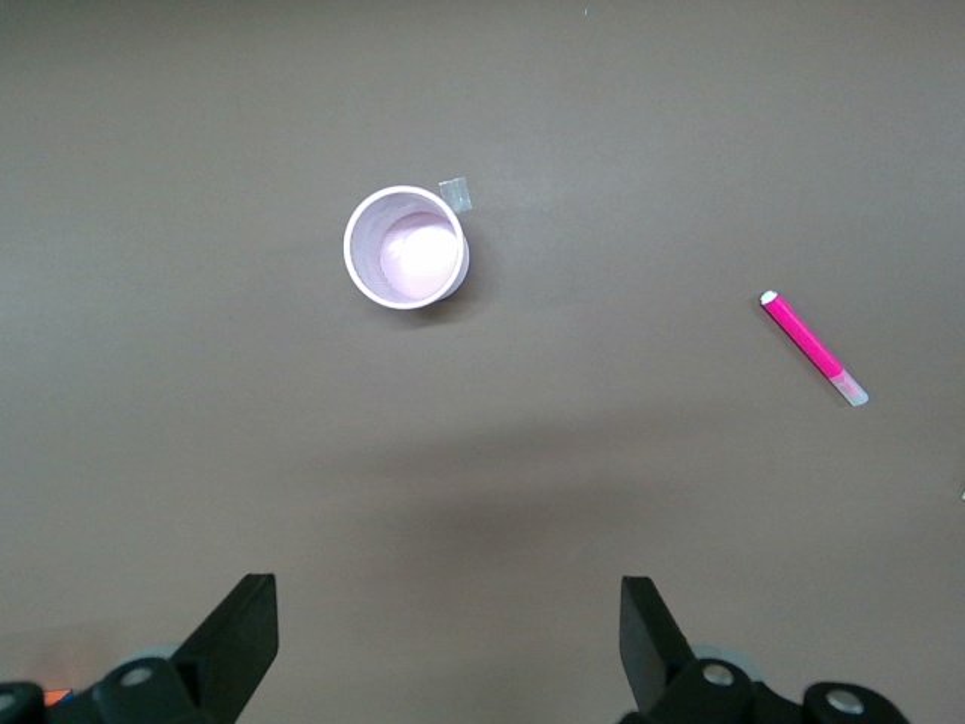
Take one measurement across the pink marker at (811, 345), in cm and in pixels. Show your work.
Actual span ≈ 13.7 cm
Edges: (764, 293), (863, 403)
Span in the image = sqrt((863 - 764)^2 + (403 - 293)^2) = 148 px
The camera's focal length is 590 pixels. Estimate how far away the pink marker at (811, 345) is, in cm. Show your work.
Depth = focal length * actual span / span in the image = 590 * 13.7 / 148 = 54.6 cm
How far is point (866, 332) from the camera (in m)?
0.518
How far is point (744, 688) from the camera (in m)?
0.100
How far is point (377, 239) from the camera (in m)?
0.498
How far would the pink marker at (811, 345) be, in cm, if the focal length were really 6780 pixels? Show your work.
Depth = focal length * actual span / span in the image = 6780 * 13.7 / 148 = 627.6 cm
